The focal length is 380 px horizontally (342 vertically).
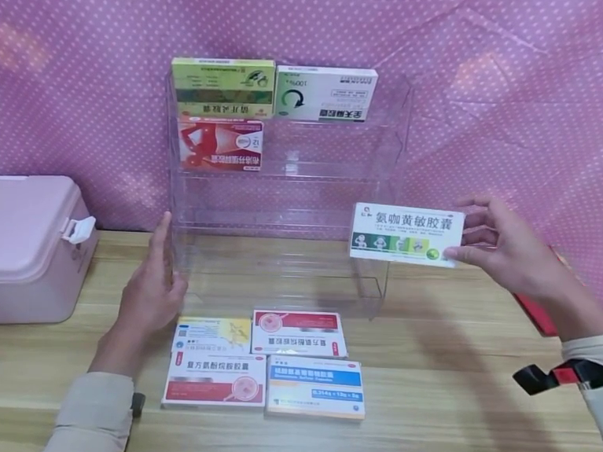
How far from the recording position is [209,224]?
27.91 inches

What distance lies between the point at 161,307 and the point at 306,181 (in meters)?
0.343

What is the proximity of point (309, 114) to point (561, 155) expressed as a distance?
1.319 ft

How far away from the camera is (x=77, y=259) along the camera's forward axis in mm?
568

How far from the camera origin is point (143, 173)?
1.944 ft

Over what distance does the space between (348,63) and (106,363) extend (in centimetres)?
50.4

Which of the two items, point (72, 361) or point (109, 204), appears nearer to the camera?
point (72, 361)

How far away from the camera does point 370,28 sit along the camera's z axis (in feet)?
1.551

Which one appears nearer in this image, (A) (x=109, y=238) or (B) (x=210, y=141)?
(B) (x=210, y=141)

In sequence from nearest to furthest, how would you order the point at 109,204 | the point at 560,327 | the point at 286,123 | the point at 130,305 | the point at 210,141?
the point at 560,327 < the point at 130,305 < the point at 210,141 < the point at 286,123 < the point at 109,204

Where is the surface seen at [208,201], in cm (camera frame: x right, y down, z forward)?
(-17.0, -5.0, 67.5)

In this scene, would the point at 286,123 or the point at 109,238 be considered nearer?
the point at 286,123

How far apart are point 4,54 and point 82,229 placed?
261 millimetres

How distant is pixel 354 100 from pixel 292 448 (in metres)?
0.494

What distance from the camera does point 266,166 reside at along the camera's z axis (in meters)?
0.644

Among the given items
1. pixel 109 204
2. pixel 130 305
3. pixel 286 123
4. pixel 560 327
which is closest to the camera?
pixel 560 327

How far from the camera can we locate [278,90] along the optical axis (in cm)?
49.3

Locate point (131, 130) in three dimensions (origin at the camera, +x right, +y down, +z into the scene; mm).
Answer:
(-248, -154, 534)

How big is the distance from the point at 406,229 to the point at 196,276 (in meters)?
0.356

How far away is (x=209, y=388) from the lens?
47.2 centimetres

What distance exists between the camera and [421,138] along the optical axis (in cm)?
60.6

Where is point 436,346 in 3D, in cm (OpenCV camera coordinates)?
(20.1, 20.2, 58.5)

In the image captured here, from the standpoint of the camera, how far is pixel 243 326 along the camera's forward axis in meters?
0.550
